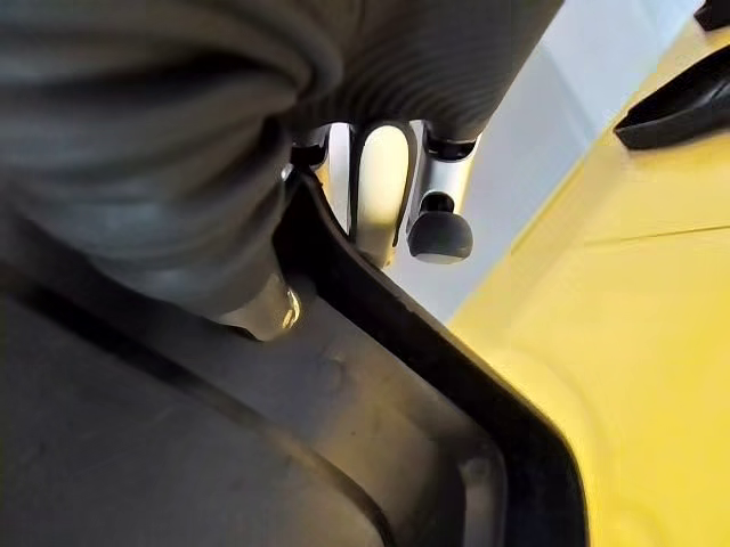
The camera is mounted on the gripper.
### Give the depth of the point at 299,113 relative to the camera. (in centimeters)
7.9 cm

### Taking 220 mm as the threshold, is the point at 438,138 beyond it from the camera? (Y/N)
N

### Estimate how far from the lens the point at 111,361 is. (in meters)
0.099 m

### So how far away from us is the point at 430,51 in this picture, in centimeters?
6.8 cm

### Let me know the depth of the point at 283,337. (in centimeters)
11.6 cm

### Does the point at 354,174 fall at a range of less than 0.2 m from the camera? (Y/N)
Y

